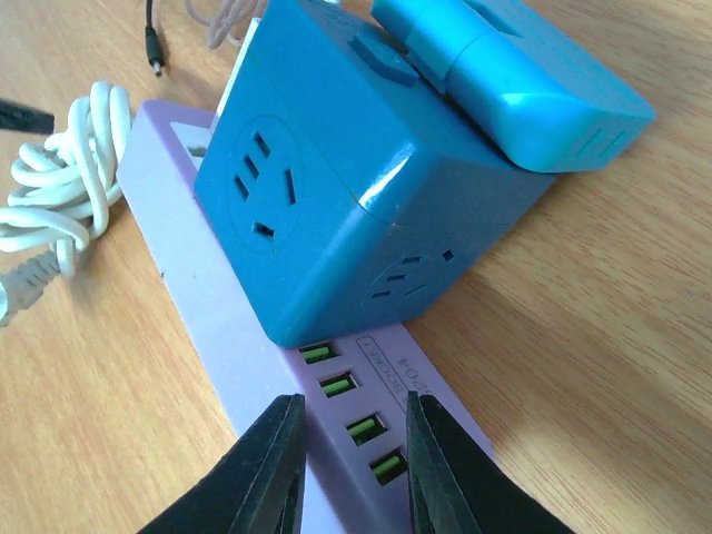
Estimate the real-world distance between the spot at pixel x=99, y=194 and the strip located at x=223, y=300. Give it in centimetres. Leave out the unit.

14.5

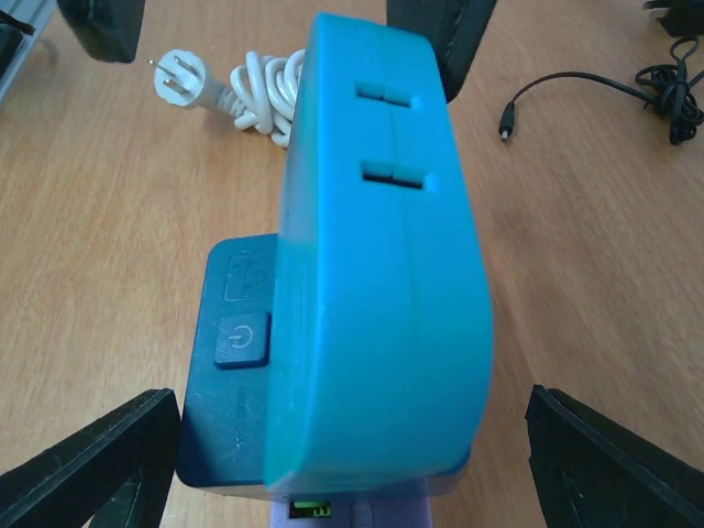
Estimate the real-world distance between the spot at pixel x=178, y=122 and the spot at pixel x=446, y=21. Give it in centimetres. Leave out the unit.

27.2

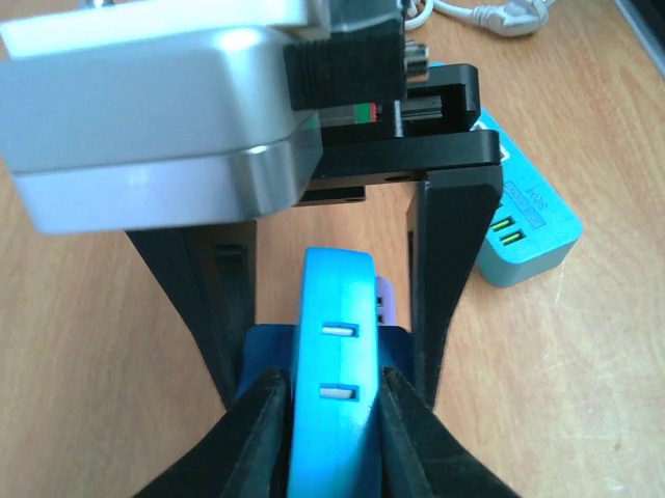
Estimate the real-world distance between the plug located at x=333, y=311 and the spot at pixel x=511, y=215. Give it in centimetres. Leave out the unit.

16.7

